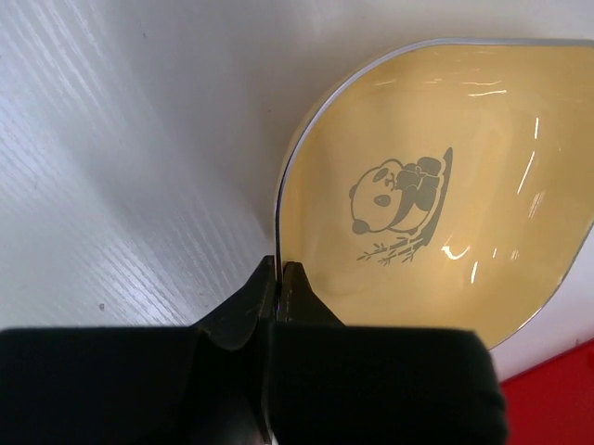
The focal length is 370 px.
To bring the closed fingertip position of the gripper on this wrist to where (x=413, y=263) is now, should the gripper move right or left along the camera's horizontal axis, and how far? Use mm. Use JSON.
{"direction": "right", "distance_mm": 63}

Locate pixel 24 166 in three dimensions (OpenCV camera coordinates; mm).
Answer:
(-90, -20, 120)

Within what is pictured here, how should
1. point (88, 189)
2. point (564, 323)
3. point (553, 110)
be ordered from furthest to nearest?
point (564, 323) > point (553, 110) > point (88, 189)

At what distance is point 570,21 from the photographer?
0.143 metres

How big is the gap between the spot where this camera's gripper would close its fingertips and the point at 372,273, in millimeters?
50

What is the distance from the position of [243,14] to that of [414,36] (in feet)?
0.202

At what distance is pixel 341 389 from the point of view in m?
0.030

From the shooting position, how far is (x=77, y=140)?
0.393 feet

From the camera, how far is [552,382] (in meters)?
0.265

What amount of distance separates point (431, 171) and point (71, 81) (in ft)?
0.445

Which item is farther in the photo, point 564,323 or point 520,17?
point 564,323

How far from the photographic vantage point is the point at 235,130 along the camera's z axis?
0.431 ft

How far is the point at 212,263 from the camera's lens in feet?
0.516

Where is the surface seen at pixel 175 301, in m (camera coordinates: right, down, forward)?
(-0.054, 0.034, 0.163)

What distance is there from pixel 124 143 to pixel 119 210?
0.087 ft

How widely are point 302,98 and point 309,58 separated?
0.044 feet

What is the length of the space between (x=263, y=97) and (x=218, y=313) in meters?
0.078

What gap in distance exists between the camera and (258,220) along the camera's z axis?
15.2 centimetres

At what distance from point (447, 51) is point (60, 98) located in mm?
134

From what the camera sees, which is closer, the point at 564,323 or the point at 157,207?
the point at 157,207

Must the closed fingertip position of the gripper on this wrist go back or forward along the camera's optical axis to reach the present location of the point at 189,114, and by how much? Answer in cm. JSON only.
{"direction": "back", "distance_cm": 2.5}

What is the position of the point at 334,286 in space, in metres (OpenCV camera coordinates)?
(0.018, 0.029, 0.173)

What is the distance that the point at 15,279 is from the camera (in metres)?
0.138

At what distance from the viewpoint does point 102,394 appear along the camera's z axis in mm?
30

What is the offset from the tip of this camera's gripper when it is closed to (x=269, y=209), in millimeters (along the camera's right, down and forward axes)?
(-5, -23, 2)

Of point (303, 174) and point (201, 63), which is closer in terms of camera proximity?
point (201, 63)

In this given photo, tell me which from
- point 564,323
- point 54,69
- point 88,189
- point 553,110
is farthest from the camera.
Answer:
point 564,323
